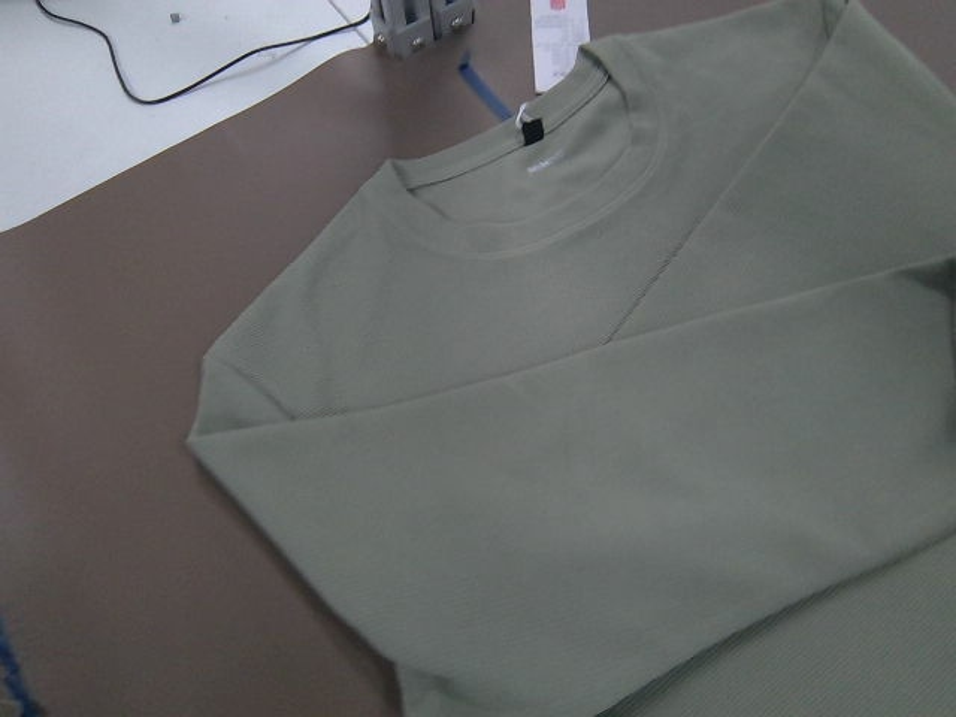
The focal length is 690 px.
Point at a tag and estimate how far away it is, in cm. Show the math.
Location: (559, 53)
Edges: (534, 47), (578, 44)
Size in the image = √((578 − 534)² + (47 − 44)²) = 44 px
Actual size ≈ 3.1 cm
Distance = focal length × actual size ÷ size in the image = 690 × 3.1 ÷ 44 = 48.6 cm
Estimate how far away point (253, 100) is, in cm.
62.6
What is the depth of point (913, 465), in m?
0.342
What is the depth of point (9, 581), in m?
0.347
